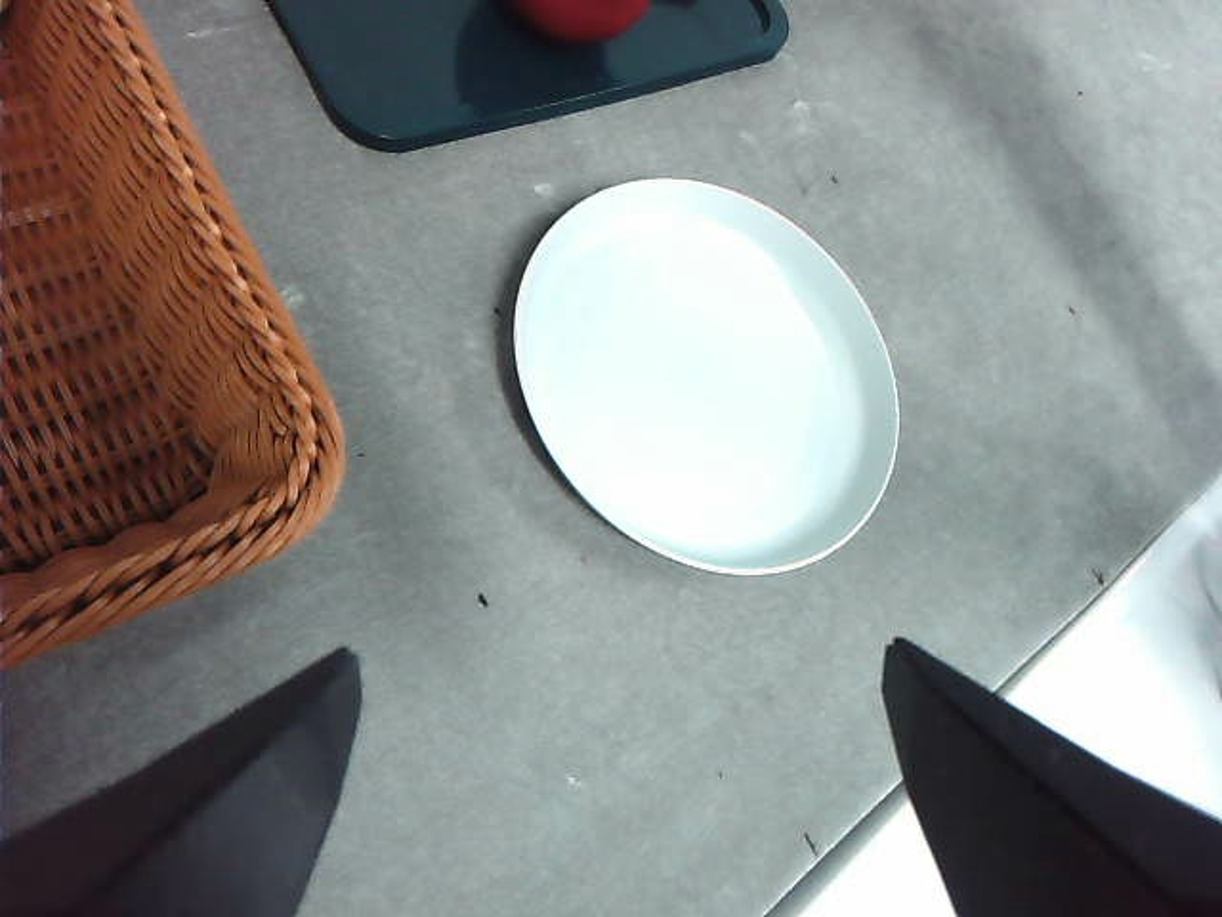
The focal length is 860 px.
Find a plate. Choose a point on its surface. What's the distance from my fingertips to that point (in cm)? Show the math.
Where the fingertips would meet: pixel (632, 667), depth ≈ 12.3 cm
Plate: pixel (707, 373), depth ≈ 39.5 cm
Ahead = object depth − fingertip depth = 39.5 − 12.3 = 27.2 cm
Right of the fingertips ≈ 3.6 cm
Down from the fingertips ≈ -6.9 cm
Distance = √(ahead² + right² + down²) = √(27.2² + 3.6² + (-6.9)²) = 28.3 cm
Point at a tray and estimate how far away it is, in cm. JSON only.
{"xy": [478, 77], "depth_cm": 40.1}
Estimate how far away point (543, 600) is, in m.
0.334
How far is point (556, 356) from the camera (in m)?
0.366
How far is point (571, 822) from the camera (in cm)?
31.1
